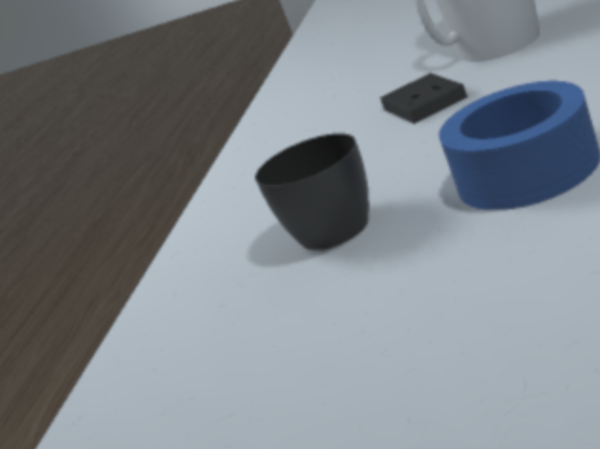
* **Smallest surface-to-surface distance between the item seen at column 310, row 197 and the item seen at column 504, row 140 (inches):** 2.3
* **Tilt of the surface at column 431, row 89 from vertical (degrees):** 88
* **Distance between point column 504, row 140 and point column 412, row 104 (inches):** 9.4
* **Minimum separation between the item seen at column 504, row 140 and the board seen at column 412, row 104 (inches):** 5.3
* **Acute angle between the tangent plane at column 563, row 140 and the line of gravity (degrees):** 0
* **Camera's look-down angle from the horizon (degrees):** 23
